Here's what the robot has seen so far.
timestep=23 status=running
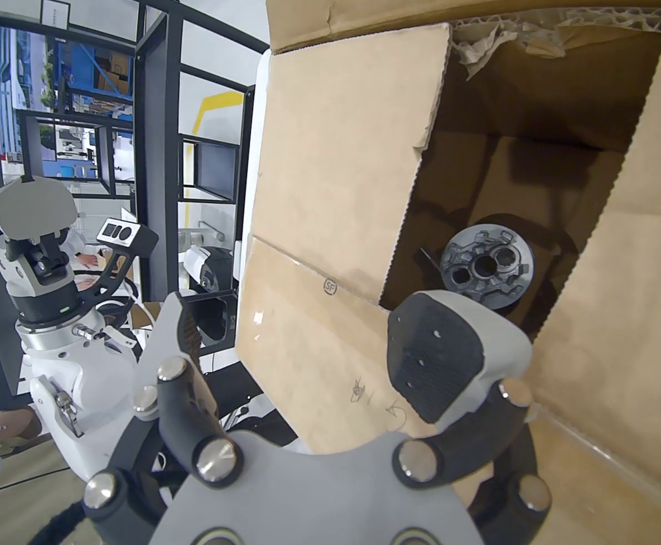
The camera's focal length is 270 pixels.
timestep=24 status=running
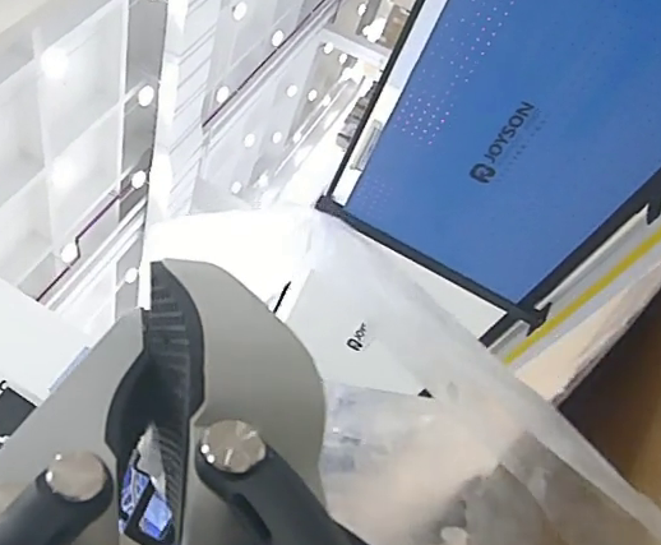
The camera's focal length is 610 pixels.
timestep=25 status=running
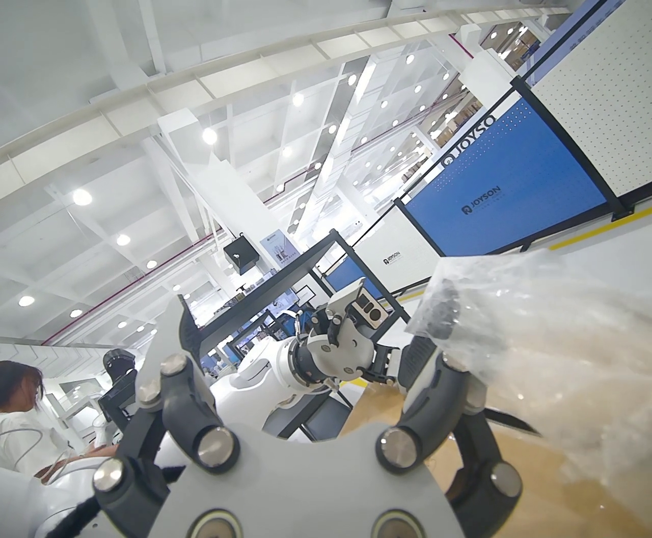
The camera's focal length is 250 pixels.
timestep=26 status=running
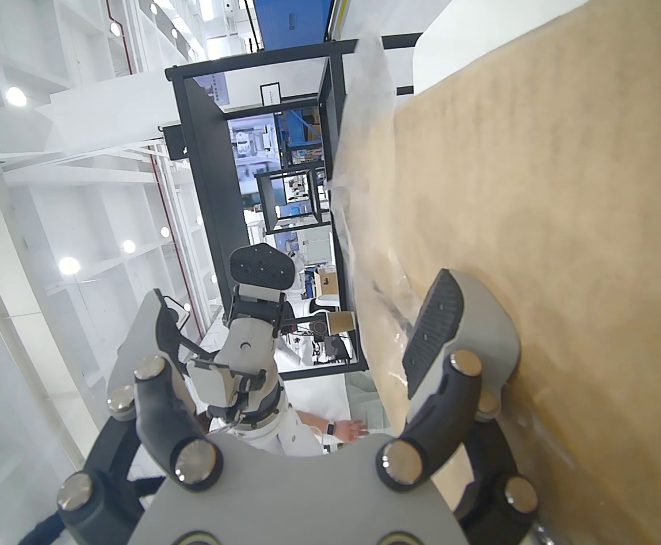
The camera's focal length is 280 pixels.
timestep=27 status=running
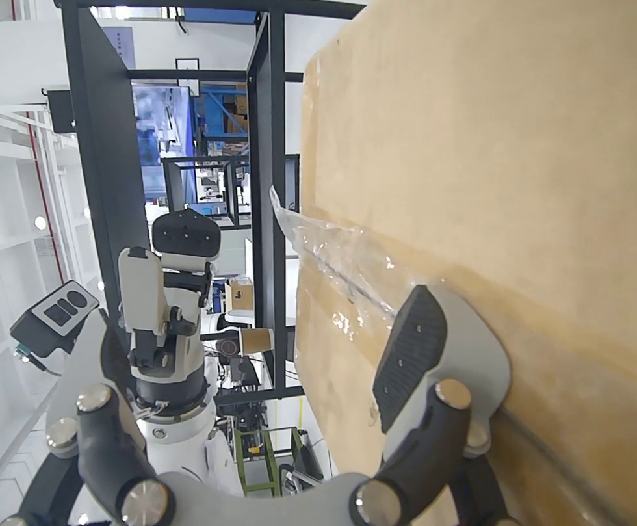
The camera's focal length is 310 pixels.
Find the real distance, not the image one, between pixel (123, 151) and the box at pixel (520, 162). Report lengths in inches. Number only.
28.8

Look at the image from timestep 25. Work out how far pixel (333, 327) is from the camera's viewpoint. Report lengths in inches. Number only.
10.1

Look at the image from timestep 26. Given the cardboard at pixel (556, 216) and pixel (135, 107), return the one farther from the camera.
pixel (135, 107)

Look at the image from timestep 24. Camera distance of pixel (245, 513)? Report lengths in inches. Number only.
3.3

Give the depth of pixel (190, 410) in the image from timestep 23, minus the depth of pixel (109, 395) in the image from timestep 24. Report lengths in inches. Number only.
-1.2

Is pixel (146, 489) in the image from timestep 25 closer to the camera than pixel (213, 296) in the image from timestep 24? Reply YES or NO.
YES.

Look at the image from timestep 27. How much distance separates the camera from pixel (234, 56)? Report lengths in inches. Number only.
124.7

